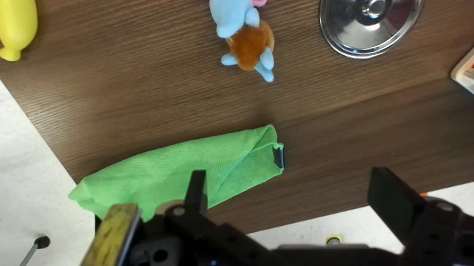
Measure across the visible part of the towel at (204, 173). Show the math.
Physical size ≈ 26.9 cm
Endpoints: (73, 200), (283, 157)
Size in pixels = √((283 - 73)² + (200 - 157)²) = 214 px
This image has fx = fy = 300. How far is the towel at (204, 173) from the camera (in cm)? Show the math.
Depth = focal length × physical size / size in pixels = 300 × 26.9 / 214 = 37.7 cm
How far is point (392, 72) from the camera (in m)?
0.314
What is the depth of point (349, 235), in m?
1.346
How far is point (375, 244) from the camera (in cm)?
138.2
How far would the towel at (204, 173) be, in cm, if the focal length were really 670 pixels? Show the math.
Depth = focal length × physical size / size in pixels = 670 × 26.9 / 214 = 84.2 cm
